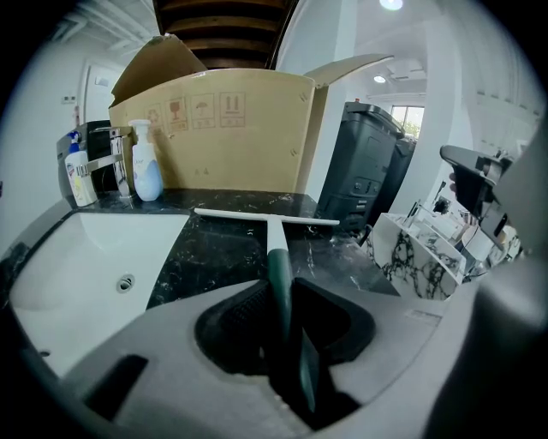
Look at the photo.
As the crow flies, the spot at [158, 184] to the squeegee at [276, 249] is 0.290 metres.
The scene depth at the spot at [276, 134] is 0.248 metres.
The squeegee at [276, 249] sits 0.120 metres from the camera.
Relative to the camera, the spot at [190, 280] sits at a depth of 0.112 metres.
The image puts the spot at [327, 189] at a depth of 0.815 metres.
